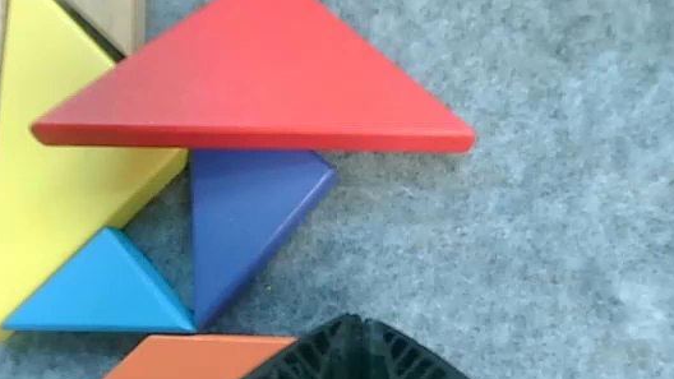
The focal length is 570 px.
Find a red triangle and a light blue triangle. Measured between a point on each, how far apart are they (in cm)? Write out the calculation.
Red triangle: pixel (263, 72), depth ~ 13.0 cm
Light blue triangle: pixel (96, 294), depth ~ 13.3 cm
Gap across the image ~ 6.4 cm
Depth gap = 13.3 - 13.0 = 0.3 cm
Total distance = sqrt(gap across the image**2 + depth gap**2) = sqrt(6.4**2 + 0.3**2) = 6.4 cm
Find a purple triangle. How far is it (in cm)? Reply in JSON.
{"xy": [241, 216], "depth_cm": 13.2}
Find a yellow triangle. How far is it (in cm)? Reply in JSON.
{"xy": [45, 160], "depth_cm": 13.9}
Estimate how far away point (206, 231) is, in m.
0.13
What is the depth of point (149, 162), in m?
0.14
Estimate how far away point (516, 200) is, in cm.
13.9
